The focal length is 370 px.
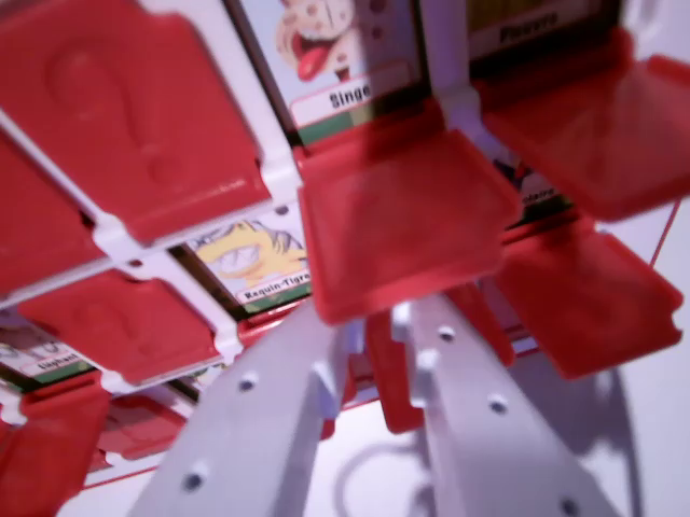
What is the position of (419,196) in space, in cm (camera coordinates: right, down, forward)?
(1.0, -0.7, 5.1)

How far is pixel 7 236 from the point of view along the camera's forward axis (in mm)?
61

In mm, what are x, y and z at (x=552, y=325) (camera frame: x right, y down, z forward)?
(39, 15, 71)

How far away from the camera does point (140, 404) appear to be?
10.5 centimetres

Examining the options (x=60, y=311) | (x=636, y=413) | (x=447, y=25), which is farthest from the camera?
(x=636, y=413)

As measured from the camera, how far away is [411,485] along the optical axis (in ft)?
0.444

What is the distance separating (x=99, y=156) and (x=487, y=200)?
0.055 meters

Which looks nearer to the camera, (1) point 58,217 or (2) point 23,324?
(1) point 58,217

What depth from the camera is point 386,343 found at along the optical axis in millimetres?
84

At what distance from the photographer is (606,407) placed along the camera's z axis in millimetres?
131

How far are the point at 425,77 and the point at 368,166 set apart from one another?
1.9cm

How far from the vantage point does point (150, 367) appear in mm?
93

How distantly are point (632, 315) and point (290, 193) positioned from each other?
0.066 m

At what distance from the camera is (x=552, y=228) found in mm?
85

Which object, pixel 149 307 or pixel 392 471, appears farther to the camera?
pixel 392 471

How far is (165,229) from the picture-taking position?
0.066m

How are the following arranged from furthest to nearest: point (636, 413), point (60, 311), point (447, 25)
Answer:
point (636, 413)
point (60, 311)
point (447, 25)

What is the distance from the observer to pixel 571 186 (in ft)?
0.136

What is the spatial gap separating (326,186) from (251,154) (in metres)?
0.013

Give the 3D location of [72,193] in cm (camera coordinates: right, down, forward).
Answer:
(-4.4, -0.8, 6.1)

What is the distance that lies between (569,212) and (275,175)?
0.223 feet

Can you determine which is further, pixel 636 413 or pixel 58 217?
pixel 636 413
